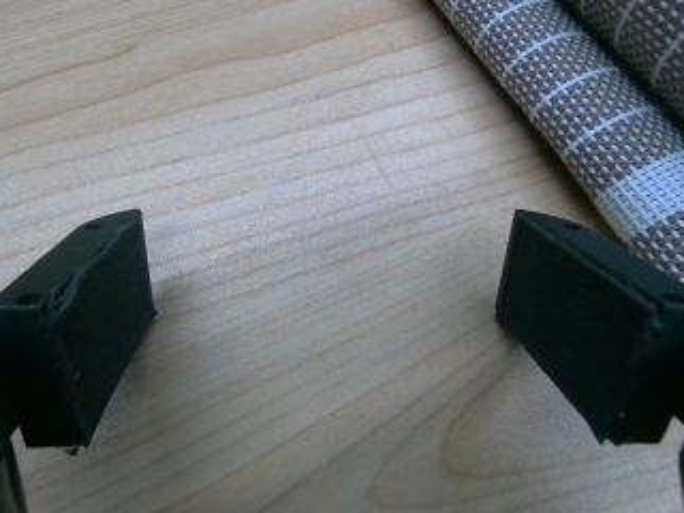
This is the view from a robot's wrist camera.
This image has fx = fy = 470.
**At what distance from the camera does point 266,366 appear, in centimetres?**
I'd say 9.5 cm.

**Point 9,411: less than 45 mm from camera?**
no

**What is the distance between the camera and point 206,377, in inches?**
Looks like 3.7 in.

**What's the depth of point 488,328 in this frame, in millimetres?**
Around 103 mm.

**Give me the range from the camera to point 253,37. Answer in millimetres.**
Around 132 mm.

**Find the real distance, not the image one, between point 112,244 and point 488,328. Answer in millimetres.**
I get 77 mm.

